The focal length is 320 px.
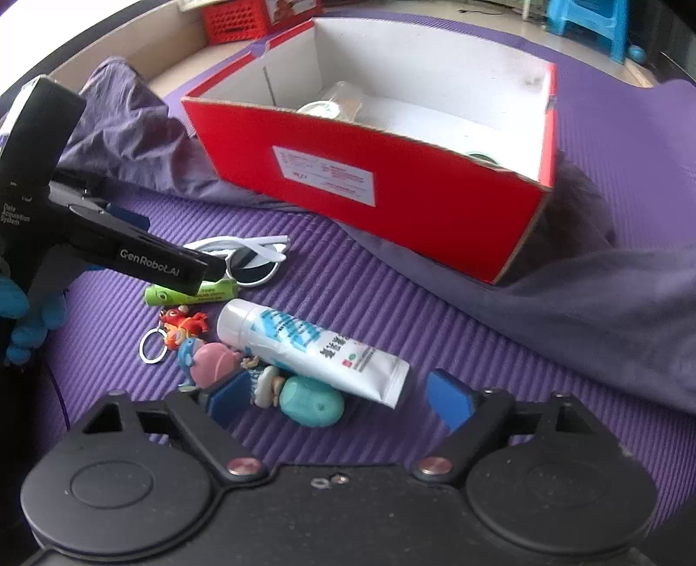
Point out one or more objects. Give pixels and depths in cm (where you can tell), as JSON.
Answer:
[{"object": "blue stool", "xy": [596, 21]}, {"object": "white cream tube", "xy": [313, 348], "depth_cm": 18.7}, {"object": "green tube", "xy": [195, 294]}, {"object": "red shoebox", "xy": [391, 173], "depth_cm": 18.4}, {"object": "red keychain", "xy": [178, 327], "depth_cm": 22.6}, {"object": "grey cloth", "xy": [609, 304], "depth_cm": 16.6}]

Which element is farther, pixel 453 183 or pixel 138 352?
pixel 138 352

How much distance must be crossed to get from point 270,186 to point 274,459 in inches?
8.75

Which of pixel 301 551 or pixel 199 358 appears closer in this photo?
pixel 301 551

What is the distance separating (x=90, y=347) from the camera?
240mm

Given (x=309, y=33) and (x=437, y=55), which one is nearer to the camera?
(x=437, y=55)

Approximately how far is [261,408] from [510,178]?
0.205 m

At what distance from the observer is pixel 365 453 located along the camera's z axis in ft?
0.612

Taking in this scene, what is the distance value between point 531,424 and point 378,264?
7.33 inches

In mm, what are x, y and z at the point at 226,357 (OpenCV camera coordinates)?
(-74, 38, 195)

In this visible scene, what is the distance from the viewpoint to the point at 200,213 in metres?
0.303

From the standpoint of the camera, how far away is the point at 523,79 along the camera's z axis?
23.6 centimetres

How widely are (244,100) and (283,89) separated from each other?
67mm

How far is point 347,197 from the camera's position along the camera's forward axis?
23.1 centimetres

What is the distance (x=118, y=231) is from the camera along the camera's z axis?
0.428ft

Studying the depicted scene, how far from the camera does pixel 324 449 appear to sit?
190 mm

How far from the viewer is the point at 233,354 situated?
199 millimetres

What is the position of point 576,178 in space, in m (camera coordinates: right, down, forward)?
(0.249, -0.126, 0.261)
